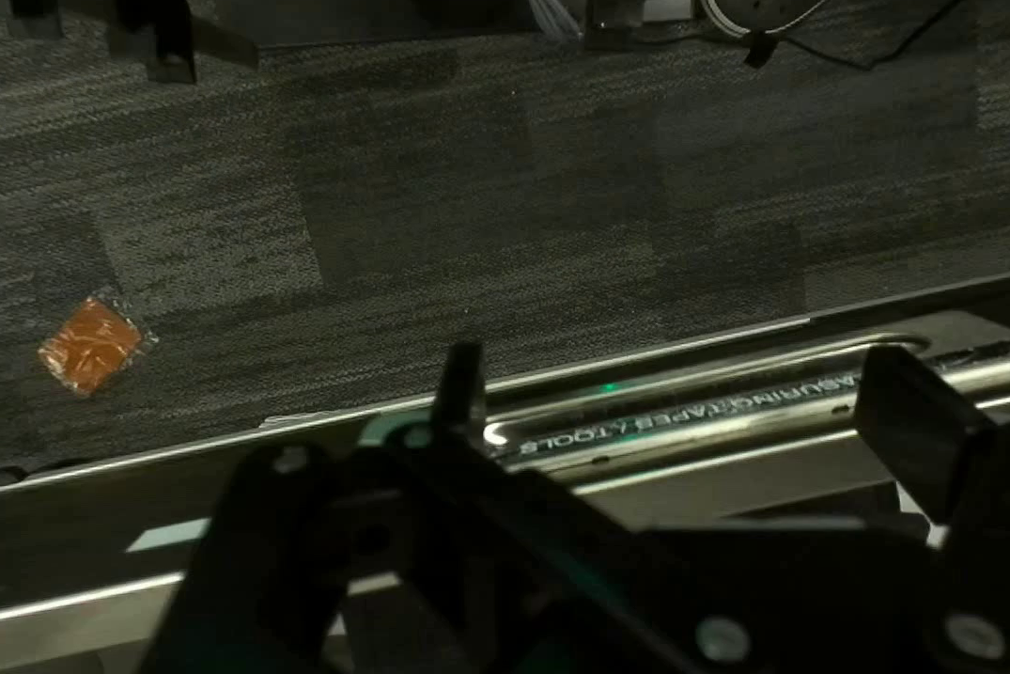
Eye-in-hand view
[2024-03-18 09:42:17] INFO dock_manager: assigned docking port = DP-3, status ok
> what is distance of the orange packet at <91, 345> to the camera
1.013 m
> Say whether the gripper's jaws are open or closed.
Open, with the jaws spread apart
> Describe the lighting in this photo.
The scene is dim, with the gripper mostly in dark shadow and a few bright glints on the metal.
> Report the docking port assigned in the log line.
DP-3
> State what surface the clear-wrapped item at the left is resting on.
The clear-wrapped item is lying on the carpeted floor.
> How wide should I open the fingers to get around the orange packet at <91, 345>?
0.100 m
